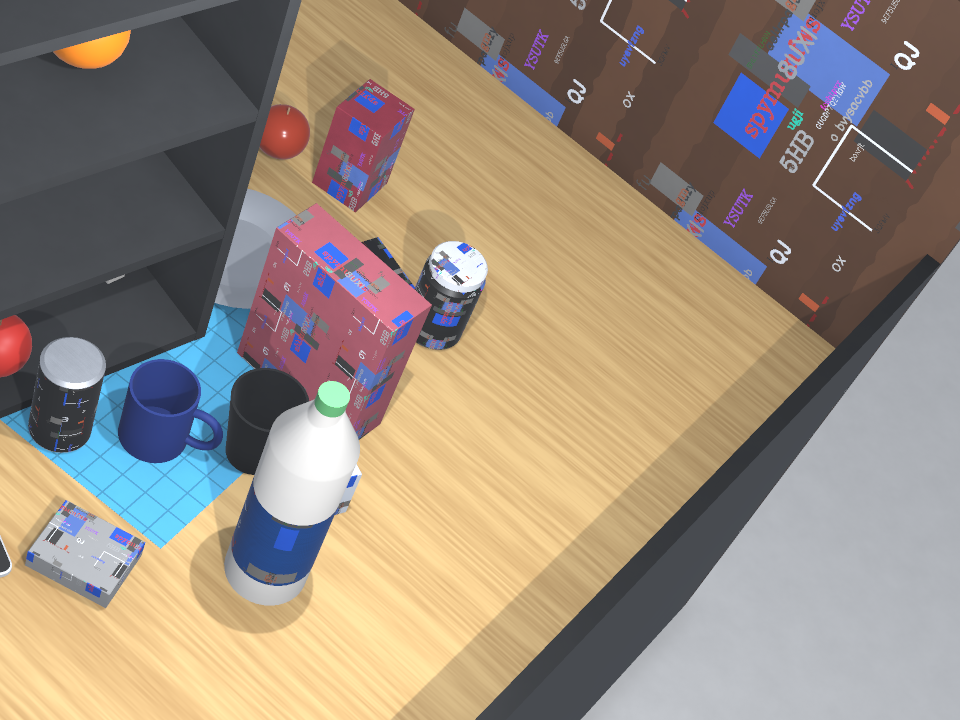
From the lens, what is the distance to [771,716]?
2.719 m

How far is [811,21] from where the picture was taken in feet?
6.880

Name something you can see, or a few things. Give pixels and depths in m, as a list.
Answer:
- jar [450,292]: 2.036 m
- bottle [293,498]: 1.689 m

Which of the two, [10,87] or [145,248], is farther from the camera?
[145,248]

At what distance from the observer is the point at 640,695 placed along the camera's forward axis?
2672 mm

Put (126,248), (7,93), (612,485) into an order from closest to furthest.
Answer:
1. (7,93)
2. (126,248)
3. (612,485)

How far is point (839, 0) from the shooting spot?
206.0cm

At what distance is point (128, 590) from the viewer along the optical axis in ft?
5.910

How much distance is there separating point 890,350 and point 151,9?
2.075 m

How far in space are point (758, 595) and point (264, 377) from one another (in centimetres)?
122.0

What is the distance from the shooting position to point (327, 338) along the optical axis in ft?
6.242

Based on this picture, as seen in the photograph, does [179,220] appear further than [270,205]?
No

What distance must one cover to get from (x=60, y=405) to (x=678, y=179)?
0.917 m

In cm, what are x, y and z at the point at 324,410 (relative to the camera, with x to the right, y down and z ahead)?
(-14.2, 4.6, 163.0)

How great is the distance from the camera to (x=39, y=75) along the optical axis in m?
1.688

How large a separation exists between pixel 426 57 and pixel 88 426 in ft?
2.704

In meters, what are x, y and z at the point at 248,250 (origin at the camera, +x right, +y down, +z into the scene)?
(-0.276, -0.131, 2.122)

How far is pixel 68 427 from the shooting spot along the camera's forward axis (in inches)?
72.39
